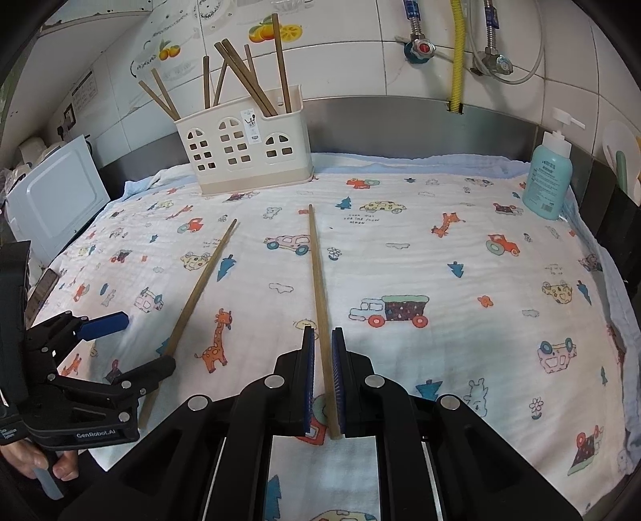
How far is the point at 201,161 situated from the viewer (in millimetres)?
325

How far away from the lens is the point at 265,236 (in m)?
0.257

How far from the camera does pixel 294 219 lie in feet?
0.898

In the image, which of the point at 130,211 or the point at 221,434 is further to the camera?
the point at 130,211

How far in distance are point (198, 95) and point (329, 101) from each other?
28.4 centimetres

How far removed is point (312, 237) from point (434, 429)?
202 mm

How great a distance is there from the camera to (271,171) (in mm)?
331

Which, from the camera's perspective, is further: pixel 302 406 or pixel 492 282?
pixel 492 282

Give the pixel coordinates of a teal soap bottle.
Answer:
[549,176]

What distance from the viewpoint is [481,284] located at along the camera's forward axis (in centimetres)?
17.3

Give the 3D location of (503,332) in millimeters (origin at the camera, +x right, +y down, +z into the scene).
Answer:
(133, 43, 138)

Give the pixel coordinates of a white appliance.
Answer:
(56, 200)

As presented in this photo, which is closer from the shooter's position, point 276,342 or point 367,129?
point 276,342

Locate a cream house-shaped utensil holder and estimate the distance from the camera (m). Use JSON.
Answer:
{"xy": [244, 148], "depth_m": 0.305}

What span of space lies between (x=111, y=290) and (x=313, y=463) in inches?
11.98

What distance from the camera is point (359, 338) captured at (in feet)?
0.519

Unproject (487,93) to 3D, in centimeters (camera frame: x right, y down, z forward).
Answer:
(30.0, -32.0, 27.3)

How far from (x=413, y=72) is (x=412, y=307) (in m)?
0.396

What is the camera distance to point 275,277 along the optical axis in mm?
211

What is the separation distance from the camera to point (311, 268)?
0.696 ft
